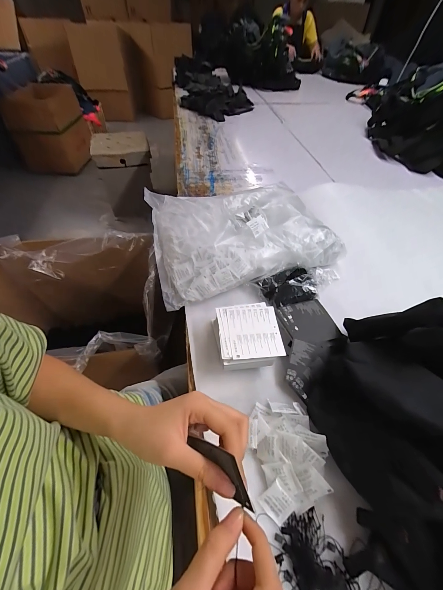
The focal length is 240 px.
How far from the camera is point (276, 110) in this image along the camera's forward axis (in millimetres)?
1974

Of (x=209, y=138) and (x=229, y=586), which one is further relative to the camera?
(x=209, y=138)

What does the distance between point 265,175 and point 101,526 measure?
3.508ft

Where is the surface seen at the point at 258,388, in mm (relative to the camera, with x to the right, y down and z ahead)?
(67, 170, 441)

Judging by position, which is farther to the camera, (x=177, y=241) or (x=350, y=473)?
(x=177, y=241)

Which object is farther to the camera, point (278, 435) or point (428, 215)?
point (428, 215)

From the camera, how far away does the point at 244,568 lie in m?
0.18

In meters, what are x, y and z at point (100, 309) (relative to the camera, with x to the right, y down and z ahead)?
(-0.609, 0.076, 1.227)

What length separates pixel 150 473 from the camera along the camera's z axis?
347mm

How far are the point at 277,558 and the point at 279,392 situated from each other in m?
0.21

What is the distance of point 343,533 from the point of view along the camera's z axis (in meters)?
0.32

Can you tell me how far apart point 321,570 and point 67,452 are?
1.092 ft

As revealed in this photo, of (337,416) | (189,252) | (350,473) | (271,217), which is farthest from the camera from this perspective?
(271,217)

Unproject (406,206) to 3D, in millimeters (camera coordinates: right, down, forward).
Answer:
(747, -358, 983)

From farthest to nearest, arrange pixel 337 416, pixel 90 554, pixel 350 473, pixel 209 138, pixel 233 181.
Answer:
1. pixel 209 138
2. pixel 233 181
3. pixel 337 416
4. pixel 350 473
5. pixel 90 554

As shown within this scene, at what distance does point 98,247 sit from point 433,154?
4.796 ft

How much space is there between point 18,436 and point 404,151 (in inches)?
61.66

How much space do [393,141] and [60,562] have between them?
164.6cm

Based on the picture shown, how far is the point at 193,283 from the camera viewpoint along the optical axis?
528 millimetres

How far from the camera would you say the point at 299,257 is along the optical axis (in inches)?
22.72

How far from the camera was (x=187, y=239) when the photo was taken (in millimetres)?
563

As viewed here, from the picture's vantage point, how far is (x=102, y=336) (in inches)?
24.89

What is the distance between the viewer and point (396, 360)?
0.35 metres
